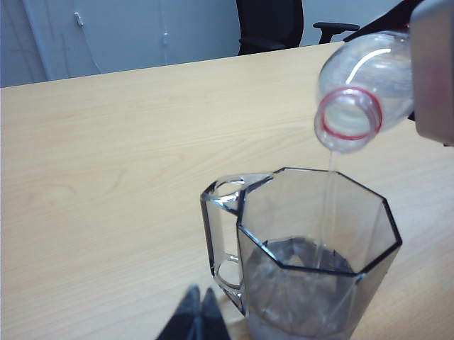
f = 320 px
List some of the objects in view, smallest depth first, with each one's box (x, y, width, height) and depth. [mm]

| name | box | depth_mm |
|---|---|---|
| clear plastic mug | [201, 168, 201, 172] | 223 |
| black office chair | [236, 0, 123, 55] | 1641 |

